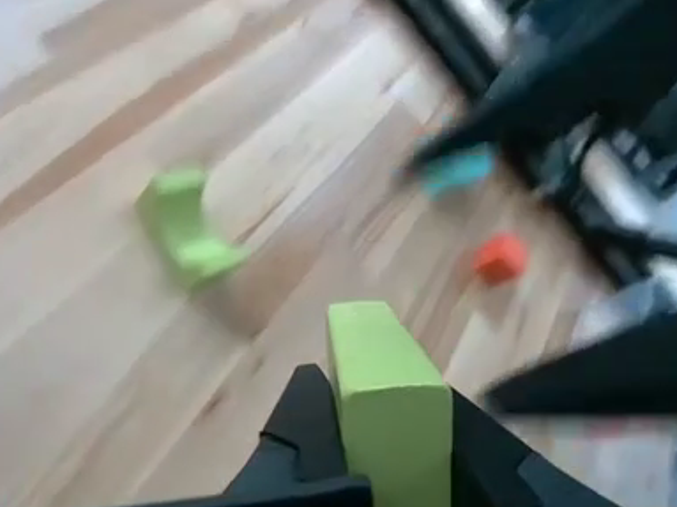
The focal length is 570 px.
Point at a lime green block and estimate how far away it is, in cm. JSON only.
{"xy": [198, 253], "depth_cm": 32.2}
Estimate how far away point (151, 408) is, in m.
0.30
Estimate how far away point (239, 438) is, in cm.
32.3
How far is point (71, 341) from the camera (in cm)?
28.3
